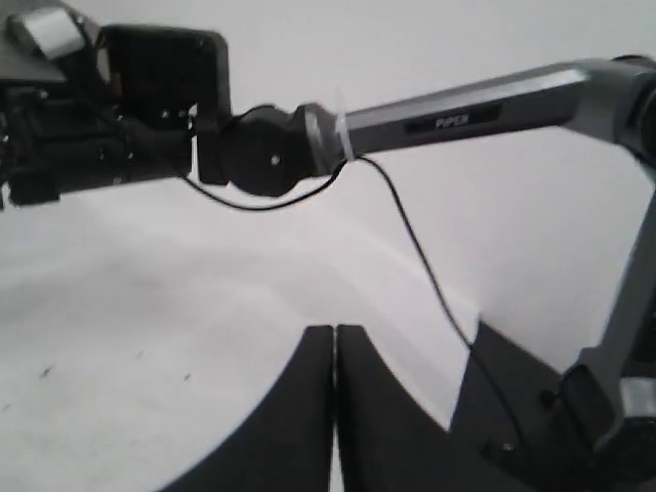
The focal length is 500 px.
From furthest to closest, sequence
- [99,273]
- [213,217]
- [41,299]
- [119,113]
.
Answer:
[213,217], [99,273], [41,299], [119,113]

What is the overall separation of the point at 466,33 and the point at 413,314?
404 mm

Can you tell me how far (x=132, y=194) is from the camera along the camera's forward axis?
63.7 centimetres

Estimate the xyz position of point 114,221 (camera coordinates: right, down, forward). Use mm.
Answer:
(-241, -3, 572)

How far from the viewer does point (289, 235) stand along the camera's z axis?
736 mm

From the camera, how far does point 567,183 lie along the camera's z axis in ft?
2.35

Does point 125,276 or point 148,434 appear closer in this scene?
point 148,434

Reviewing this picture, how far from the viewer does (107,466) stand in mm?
342

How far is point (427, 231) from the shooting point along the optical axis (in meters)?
0.82

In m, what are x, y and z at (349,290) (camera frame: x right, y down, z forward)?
(0.027, 0.090, 0.683)

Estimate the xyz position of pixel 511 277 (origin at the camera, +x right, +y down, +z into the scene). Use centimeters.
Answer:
(28.1, 8.2, 78.1)

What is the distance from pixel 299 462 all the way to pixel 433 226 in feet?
2.52

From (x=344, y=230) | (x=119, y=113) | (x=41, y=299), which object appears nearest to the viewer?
(x=119, y=113)

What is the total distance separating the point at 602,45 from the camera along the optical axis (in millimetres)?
662

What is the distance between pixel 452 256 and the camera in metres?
0.81

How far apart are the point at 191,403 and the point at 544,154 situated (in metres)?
0.57

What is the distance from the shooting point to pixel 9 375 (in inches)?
14.34

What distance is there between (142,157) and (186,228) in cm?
30.3

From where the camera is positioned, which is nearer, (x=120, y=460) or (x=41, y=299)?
(x=120, y=460)

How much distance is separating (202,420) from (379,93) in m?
0.56

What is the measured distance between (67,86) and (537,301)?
0.70 metres

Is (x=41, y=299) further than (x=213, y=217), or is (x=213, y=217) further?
(x=213, y=217)

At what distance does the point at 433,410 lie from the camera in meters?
0.55
